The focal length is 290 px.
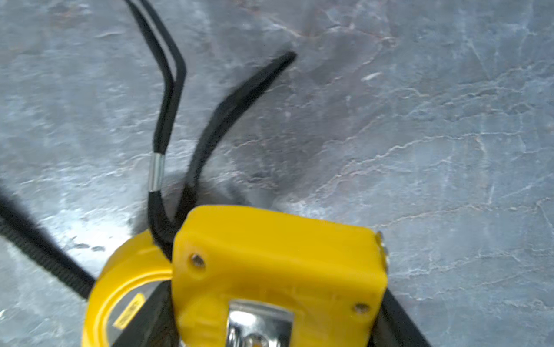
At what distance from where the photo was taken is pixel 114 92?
0.400 ft

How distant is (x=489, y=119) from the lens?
13.7 centimetres

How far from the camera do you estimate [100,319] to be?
0.118 m

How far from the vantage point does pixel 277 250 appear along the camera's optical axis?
3.09 inches

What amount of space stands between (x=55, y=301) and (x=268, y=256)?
0.478ft

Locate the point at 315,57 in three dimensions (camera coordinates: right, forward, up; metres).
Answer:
(0.016, 0.122, 0.047)

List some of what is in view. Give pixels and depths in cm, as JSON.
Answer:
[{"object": "loose straps", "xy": [173, 82], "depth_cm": 12.2}, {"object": "yellow tape", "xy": [276, 259], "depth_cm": 7.7}]

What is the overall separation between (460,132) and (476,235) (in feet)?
0.177

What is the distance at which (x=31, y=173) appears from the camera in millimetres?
132

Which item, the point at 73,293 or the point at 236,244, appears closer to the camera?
the point at 236,244

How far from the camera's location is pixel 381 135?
137mm

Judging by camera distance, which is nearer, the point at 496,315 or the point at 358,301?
the point at 358,301

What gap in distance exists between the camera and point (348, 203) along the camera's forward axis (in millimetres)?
148

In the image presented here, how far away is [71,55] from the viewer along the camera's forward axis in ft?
0.378

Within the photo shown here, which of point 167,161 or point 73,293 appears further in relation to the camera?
point 73,293

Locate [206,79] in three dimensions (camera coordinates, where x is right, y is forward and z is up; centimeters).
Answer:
(-3.1, 12.2, 3.8)

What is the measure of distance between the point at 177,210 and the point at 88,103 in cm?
6.0

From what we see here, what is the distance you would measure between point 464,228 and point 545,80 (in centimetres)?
7.4
